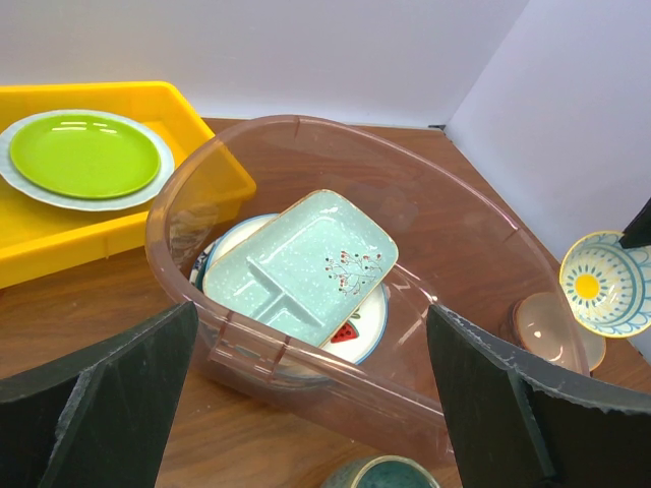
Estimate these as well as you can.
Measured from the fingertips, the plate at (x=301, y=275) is 292 millimeters away.
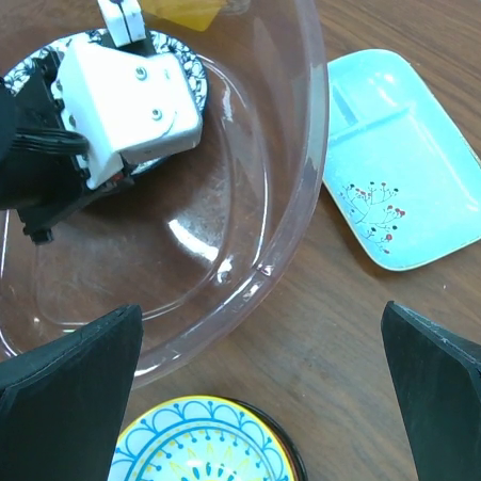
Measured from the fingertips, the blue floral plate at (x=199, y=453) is 172 millimeters away.
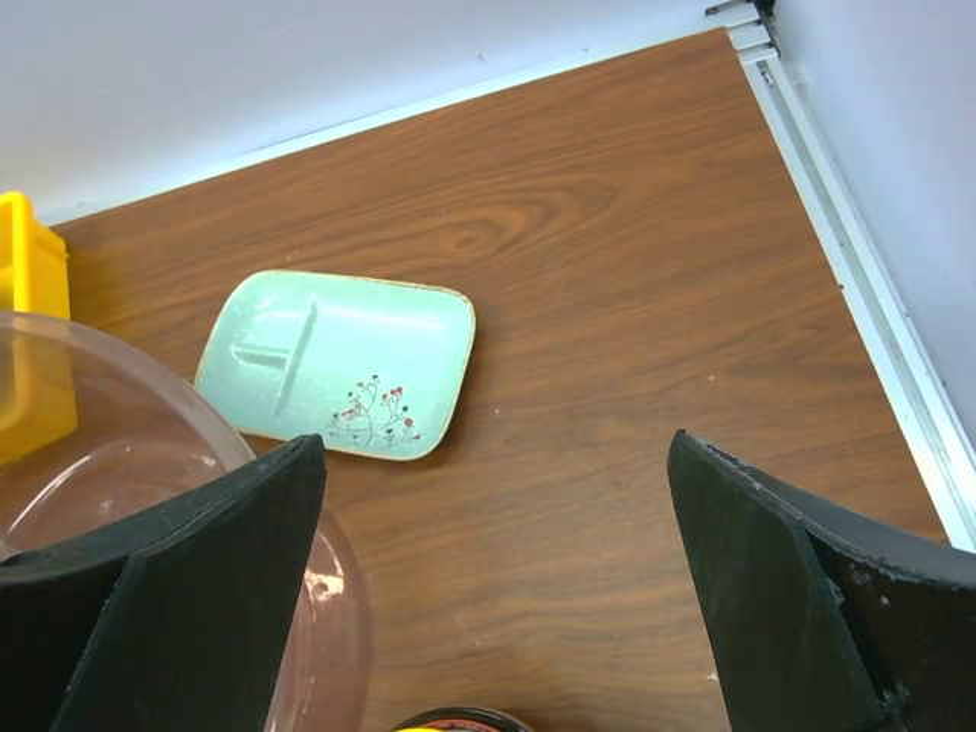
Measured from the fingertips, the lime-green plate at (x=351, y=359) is 336 millimeters away.
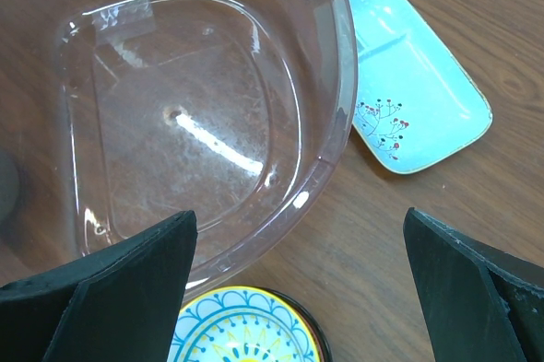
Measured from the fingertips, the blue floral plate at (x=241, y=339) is 178 millimeters away.
